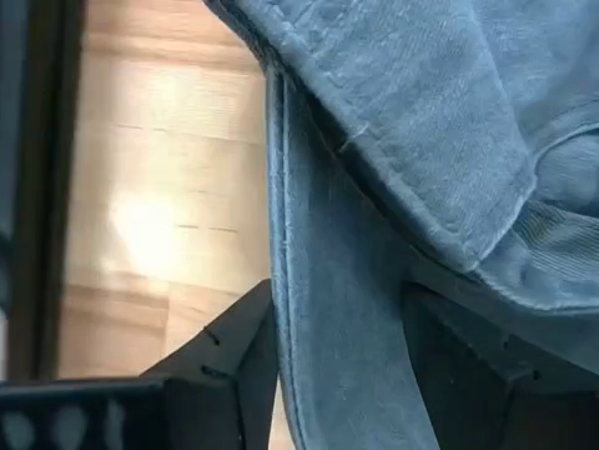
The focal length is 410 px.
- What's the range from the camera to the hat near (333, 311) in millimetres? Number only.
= 103
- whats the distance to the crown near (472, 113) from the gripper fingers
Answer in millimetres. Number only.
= 56
